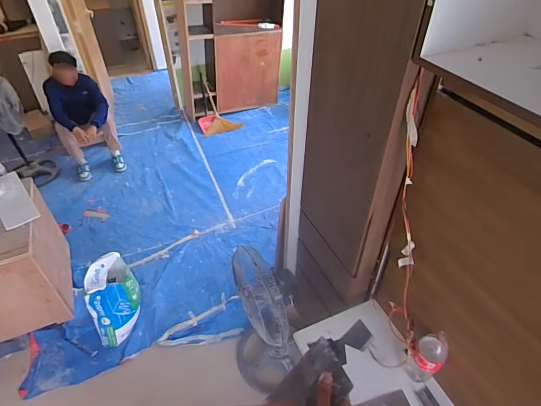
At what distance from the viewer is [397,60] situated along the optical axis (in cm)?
93.7

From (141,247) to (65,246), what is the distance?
51.1 centimetres

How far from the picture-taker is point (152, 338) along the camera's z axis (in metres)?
2.203

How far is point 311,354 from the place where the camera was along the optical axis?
1.970 feet

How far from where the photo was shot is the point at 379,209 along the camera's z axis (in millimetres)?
1259

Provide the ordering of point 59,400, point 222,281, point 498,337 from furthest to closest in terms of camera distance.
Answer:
point 222,281, point 59,400, point 498,337

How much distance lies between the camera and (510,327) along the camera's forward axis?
0.973m

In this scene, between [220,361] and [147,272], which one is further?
[147,272]

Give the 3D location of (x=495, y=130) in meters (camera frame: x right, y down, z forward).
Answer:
(0.530, -0.171, 0.860)

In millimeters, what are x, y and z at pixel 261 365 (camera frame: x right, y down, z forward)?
(-50, 924, 2065)

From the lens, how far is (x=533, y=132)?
758 millimetres

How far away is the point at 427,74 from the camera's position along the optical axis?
956 millimetres

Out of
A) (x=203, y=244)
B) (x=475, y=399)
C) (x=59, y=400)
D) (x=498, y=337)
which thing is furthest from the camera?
(x=203, y=244)

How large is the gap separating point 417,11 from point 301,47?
1.929ft

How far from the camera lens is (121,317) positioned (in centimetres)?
211.6

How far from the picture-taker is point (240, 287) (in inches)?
64.83

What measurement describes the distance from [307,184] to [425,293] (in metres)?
0.698

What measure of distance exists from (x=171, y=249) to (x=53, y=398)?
3.693 feet

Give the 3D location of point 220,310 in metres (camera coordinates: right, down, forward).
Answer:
(-0.321, 0.690, 2.335)

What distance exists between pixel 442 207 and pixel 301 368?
0.735 m

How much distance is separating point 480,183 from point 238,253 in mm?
1077

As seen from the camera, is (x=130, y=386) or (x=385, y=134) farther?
(x=130, y=386)
